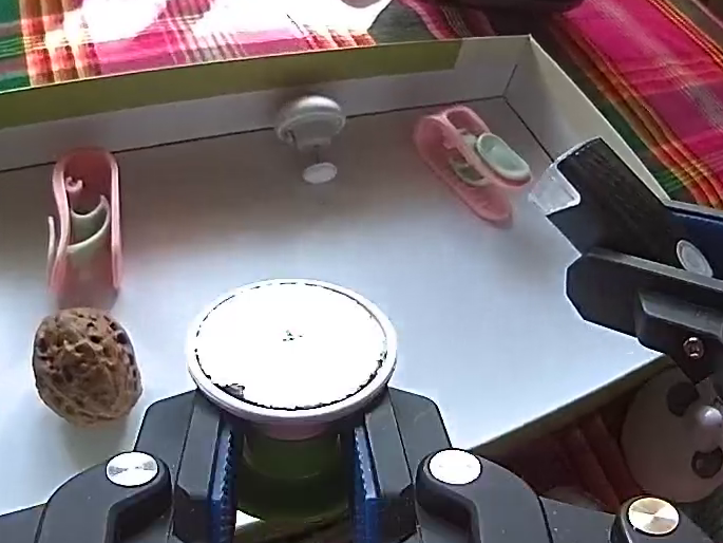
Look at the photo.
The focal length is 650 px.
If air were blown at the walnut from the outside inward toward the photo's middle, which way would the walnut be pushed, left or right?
right
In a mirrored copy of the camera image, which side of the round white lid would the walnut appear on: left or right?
right
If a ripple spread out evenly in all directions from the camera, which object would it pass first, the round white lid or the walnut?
the round white lid
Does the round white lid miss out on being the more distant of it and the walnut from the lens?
yes
